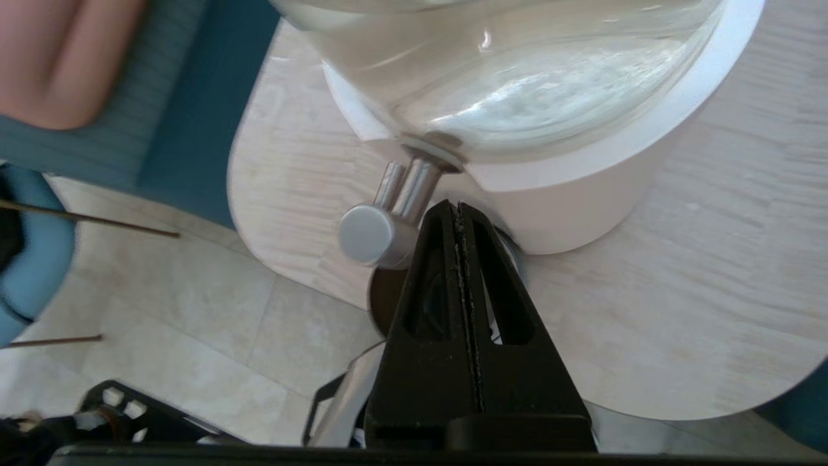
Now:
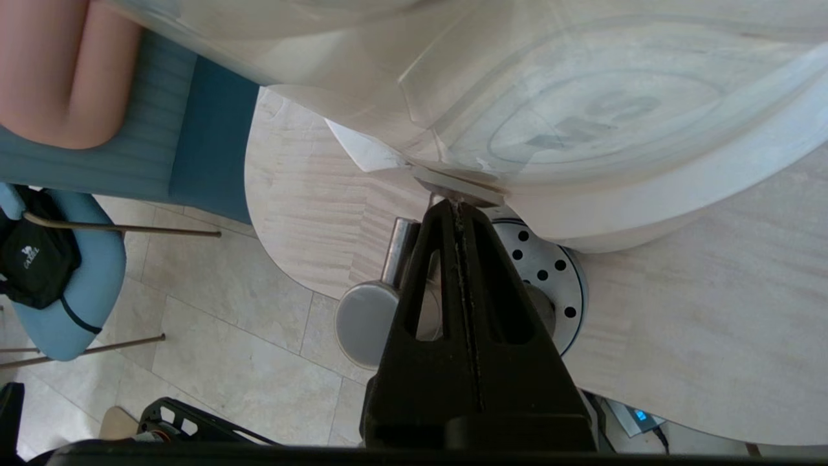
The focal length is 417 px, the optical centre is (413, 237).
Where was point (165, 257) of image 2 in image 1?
[115, 254]
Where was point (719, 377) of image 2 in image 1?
[626, 364]
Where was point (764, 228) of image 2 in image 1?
[666, 244]
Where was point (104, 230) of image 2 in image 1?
[57, 216]
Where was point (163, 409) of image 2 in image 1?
[106, 392]
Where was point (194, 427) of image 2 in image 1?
[138, 411]
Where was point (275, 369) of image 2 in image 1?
[218, 378]
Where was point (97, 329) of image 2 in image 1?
[29, 320]
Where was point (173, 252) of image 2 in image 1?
[125, 250]
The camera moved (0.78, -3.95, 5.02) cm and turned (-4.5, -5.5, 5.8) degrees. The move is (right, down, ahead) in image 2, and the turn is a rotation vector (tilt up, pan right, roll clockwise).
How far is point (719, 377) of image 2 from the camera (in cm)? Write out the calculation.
Same point in image 1: (626, 364)
Lens distortion: small
With the camera's turn undone = (626, 364) rotated by (4.5, 5.5, -5.8) degrees = (685, 310)
Disparity in y = 310 - 377 = -67 px
Pixels from centre = 310 - 237 = 73 px
Depth = (focal length * move down - pixels from centre * move ahead) / disparity = (417 * (-3.95) - 73 * 5.02) / (-67) = (-1647.15 - 366.46) / (-67) = -2013.61 / (-67) = 30.1 cm
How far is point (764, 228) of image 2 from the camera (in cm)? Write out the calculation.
Same point in image 1: (666, 244)
Lens distortion: small
With the camera's turn undone = (666, 244) rotated by (4.5, 5.5, -5.8) degrees = (723, 181)
Disparity in y = 181 - 228 = -47 px
Pixels from centre = 181 - 237 = -56 px
Depth = (focal length * move down - pixels from centre * move ahead) / disparity = (417 * (-3.95) - (-56) * 5.02) / (-47) = (-1647.15 - (-281.12)) / (-47) = -1366.03 / (-47) = 29.1 cm
